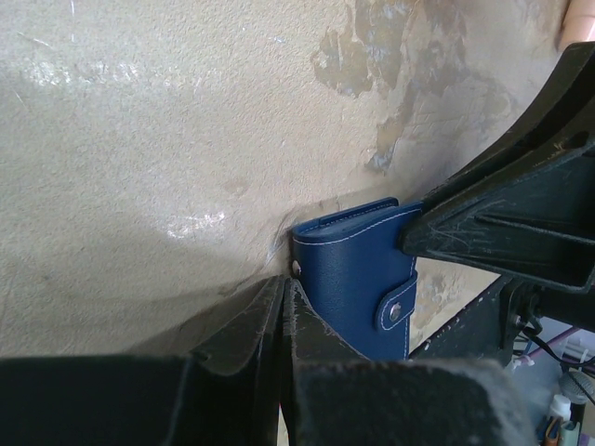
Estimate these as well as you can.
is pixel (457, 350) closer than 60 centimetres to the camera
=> Yes.
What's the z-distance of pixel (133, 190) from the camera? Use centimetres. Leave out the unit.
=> 10.5
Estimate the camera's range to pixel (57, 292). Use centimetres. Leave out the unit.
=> 9.8
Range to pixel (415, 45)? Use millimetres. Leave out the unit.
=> 180
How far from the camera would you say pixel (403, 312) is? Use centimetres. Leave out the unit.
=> 18.6
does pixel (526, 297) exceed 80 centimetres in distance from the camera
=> No.
